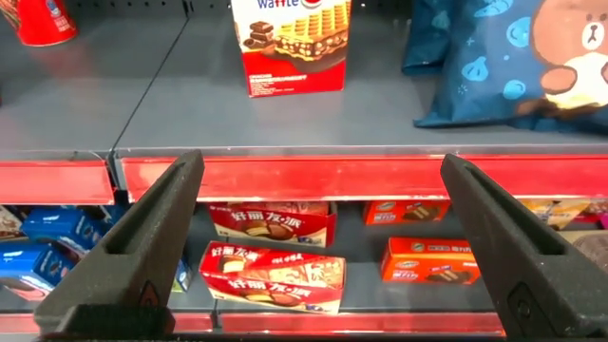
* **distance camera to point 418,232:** 674 millimetres
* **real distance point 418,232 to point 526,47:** 508 millimetres
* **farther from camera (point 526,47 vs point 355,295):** Point 355,295
